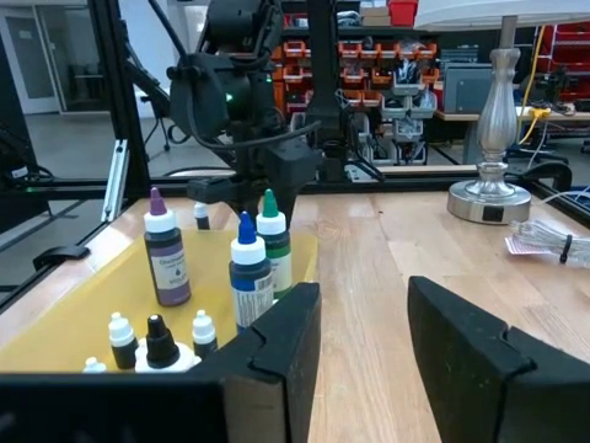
**Question:** Is it the blue-tipped bottle at (248, 266) or the green-tipped bottle at (271, 220) that's closer to the gripper fingers?
**Answer:** The nearer one: the blue-tipped bottle.

**Question:** Is 20in more than the distance from the fingertips to the purple bottle at (161, 235)? Write 1 for yes and 0 for no.
**Answer:** 1

